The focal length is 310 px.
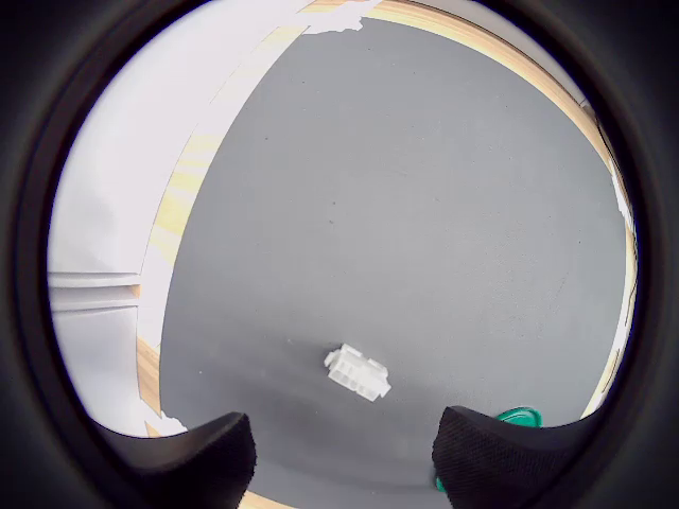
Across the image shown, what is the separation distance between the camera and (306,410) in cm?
13.8

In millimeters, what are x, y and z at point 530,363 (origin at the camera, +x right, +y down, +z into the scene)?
(111, 59, 127)

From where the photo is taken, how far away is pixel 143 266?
0.496 feet

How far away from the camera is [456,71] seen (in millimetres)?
141

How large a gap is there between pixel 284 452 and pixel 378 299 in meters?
0.109

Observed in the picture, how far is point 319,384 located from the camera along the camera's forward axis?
0.452 feet

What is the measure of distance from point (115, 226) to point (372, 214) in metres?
0.146

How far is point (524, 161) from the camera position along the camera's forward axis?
0.134 metres

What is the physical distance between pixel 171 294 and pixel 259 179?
0.085m

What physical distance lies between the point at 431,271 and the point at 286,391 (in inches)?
3.68

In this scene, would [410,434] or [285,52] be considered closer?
[410,434]

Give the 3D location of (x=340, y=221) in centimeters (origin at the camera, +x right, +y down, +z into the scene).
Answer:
(-0.1, -2.0, 14.1)

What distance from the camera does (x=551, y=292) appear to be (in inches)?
5.06

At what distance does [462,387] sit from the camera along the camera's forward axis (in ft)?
0.430

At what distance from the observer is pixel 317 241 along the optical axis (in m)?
0.142

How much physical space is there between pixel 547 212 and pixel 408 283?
102 mm

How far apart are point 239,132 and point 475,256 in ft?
0.481

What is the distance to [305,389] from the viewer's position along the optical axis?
0.454 feet

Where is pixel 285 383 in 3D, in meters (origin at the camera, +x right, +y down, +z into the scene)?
(-0.029, 0.061, 0.139)
